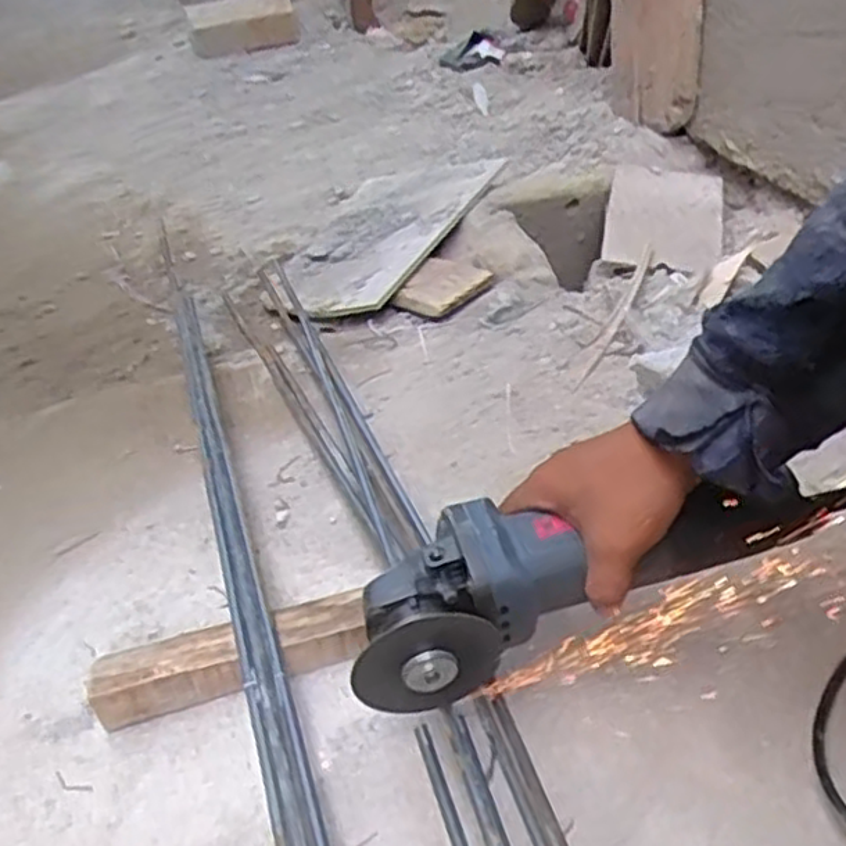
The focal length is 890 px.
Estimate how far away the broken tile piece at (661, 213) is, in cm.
106.9
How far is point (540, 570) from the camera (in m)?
0.47
